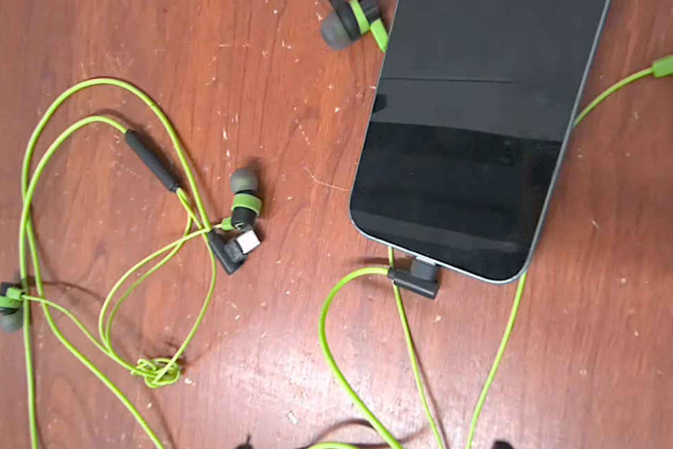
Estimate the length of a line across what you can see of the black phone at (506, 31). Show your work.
True span ~ 7.0 cm
Endpoints: (398, 0), (592, 57)
Span in pixels = sqrt((592 - 398)**2 + (57 - 0)**2) = 202 px
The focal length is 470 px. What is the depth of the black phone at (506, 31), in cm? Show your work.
Distance from the camera = focal length * true span / span in pixels = 470 * 7.0 / 202 = 16.3 cm
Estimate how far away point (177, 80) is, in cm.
21.6
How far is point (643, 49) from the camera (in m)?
0.155
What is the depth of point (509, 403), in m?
0.174
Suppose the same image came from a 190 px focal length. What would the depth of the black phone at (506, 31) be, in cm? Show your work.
Distance from the camera = focal length * true span / span in pixels = 190 * 7.0 / 202 = 6.6 cm
